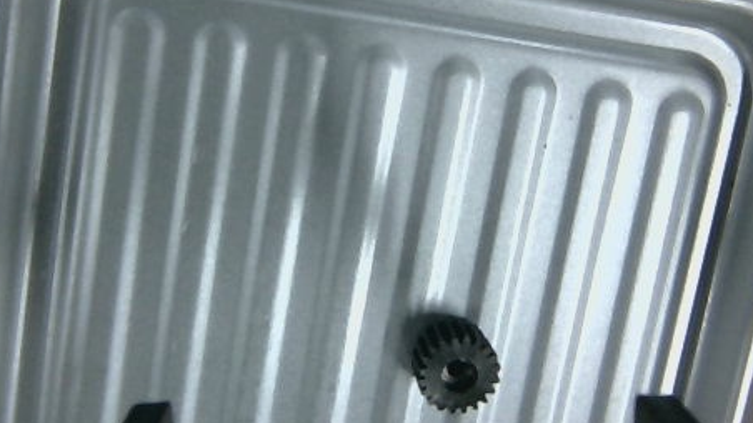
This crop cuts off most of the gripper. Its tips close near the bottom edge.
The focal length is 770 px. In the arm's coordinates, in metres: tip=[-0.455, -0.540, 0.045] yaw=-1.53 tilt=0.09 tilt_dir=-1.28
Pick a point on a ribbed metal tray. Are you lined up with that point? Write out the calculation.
Ribbed metal tray: pixel (284, 135)
Going straight down, the gripper lands at: (371, 341)
Gap right in the image ≈ -0.022 m
Gap up in the image ≈ 0.055 m
Image right, in the arm's axes = (cos(yaw), sin(yaw)) = (cos(-1.53), sin(-1.53)) = (0.041, -0.999)
Image up, in the arm's axes = (-sin(yaw), cos(yaw)) = (0.999, 0.041)
Move = gap right · image right + gap up · image up = -0.022 · (0.041, -0.999) + 0.055 · (0.999, 0.041) = (0.054, 0.024) m
New position = tip + move = (-0.455, -0.540) + (0.054, 0.024) = (-0.401, -0.516) m
Length of the move = √(0.054² + 0.024²) = 0.059 m
Lined up (within 0.02 m)? 0.059 ≥ 0.02, so no
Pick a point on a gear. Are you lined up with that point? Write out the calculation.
Gear: pixel (455, 360)
Going straight down, the gripper lands at: (371, 341)
Gap right in the image ≈ 0.021 m
Gap up in the image ≈ -0.003 m
Image right, in the arm's axes = (cos(yaw), sin(yaw)) = (cos(-1.53), sin(-1.53)) = (0.041, -0.999)
Image up, in the arm's axes = (-sin(yaw), cos(yaw)) = (0.999, 0.041)
Move = gap right · image right + gap up · image up = 0.021 · (0.041, -0.999) + (-0.003) · (0.999, 0.041) = (-0.002, -0.021) m
New position = tip + move = (-0.455, -0.540) + (-0.002, -0.021) = (-0.457, -0.561) m
Length of the move = √((-0.002)² + (-0.021)²) = 0.021 m
Lined up (within 0.02 m)? 0.021 ≥ 0.02, so no
